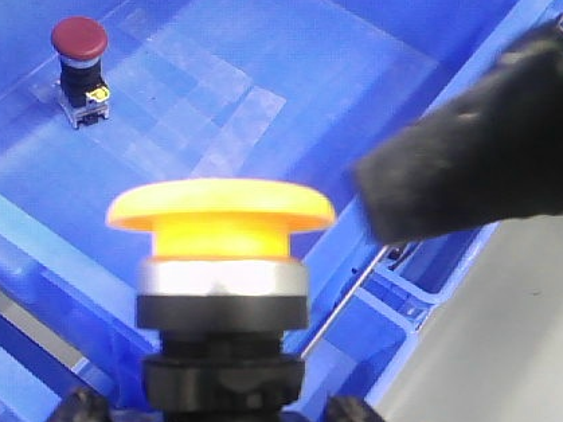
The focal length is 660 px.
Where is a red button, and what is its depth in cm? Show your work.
Pixel: (78, 38)
Edge pixels: (51, 38), (106, 38)
Size in pixels = 106 - 51 = 55 px
True size ≈ 3.9 cm
Depth = focal length × true size / size in pixels = 660 × 3.9 / 55 = 46.8 cm
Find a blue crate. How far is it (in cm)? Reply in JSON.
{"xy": [269, 88], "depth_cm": 56.4}
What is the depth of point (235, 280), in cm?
10.1
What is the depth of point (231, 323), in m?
0.102
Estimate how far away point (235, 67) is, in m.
0.573
